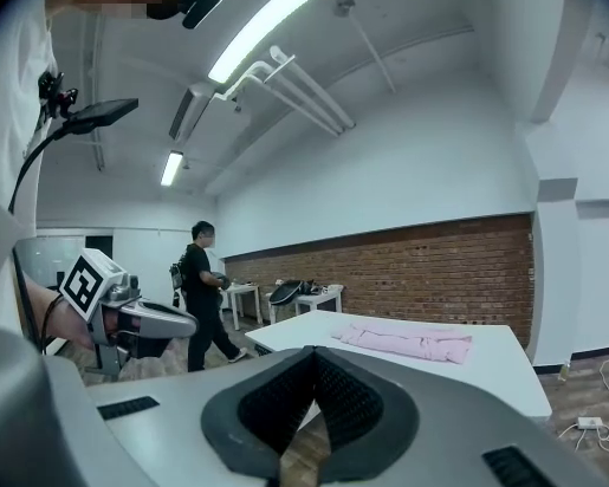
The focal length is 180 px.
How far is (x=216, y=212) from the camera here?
15.063 ft

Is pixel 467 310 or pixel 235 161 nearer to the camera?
pixel 467 310

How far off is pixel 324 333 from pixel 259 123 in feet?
9.49

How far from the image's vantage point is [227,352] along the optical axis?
1778 mm

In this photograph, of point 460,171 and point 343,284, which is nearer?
point 460,171

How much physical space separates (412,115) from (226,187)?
4055 millimetres

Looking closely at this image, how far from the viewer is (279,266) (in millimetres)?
2981

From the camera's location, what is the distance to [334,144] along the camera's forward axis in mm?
2190

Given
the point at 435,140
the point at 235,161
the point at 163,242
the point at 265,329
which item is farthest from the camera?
the point at 163,242

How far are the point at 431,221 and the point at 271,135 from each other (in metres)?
2.50

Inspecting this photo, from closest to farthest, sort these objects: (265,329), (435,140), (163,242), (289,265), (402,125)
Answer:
(265,329) < (435,140) < (402,125) < (289,265) < (163,242)

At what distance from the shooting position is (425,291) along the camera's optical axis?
1521 mm

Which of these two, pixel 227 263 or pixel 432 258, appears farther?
pixel 227 263

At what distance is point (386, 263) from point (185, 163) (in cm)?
346.1

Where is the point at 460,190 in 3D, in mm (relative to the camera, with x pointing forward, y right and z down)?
(1256, 1370, -503)

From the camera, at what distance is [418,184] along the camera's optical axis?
151.8 centimetres

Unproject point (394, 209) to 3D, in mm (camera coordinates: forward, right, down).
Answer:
(1675, 896, -352)

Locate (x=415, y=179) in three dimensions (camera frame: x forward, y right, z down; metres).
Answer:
(1.533, 1.067, -0.649)

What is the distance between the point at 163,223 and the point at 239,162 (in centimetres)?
229.1

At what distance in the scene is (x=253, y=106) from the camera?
2.12m

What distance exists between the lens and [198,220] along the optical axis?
424.6 cm

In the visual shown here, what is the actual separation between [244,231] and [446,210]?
333.2 cm

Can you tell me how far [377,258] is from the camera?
188.8 centimetres
